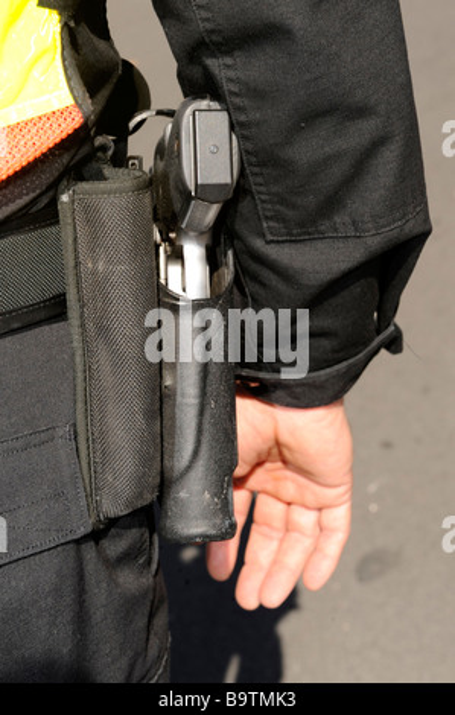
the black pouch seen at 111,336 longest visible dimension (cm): 27.0
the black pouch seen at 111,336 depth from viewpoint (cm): 96.5
